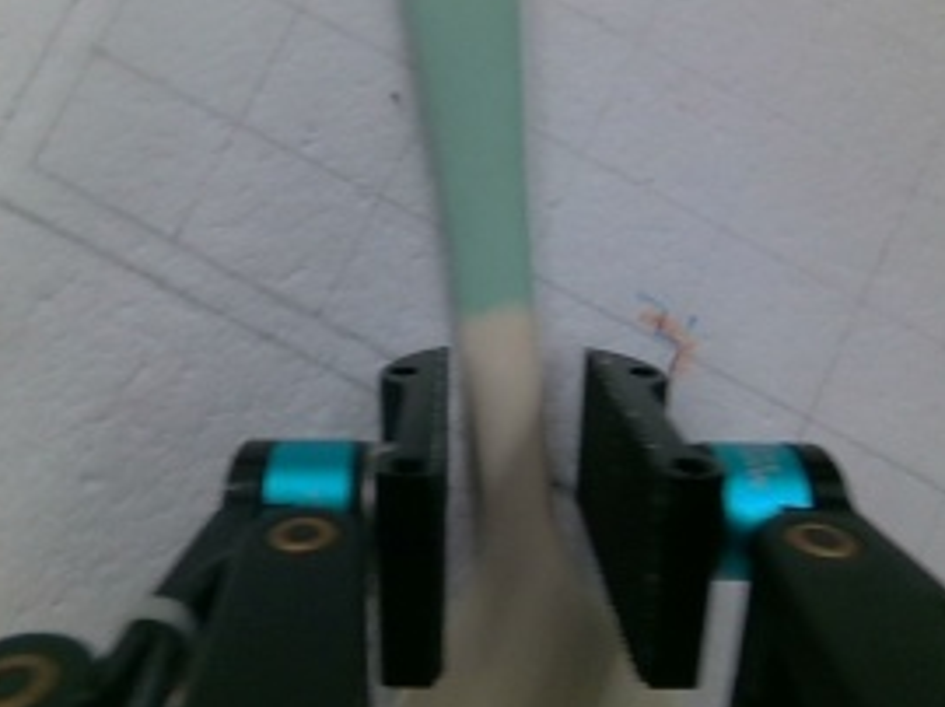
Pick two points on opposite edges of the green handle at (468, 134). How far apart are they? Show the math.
Actual size ≈ 1.4 cm
Edge pixels: (426, 138), (524, 131)
Apparent size = √((524 - 426)² + (138 - 131)²) = 98 px
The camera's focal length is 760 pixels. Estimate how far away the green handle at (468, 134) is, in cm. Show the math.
Depth = focal length · actual size / apparent size = 760 · 1.4 / 98 = 10.9 cm
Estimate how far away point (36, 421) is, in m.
0.108
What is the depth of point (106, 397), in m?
0.109
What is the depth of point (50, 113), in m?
0.111
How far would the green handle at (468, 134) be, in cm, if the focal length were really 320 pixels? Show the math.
Depth = focal length · actual size / apparent size = 320 · 1.4 / 98 = 4.6 cm
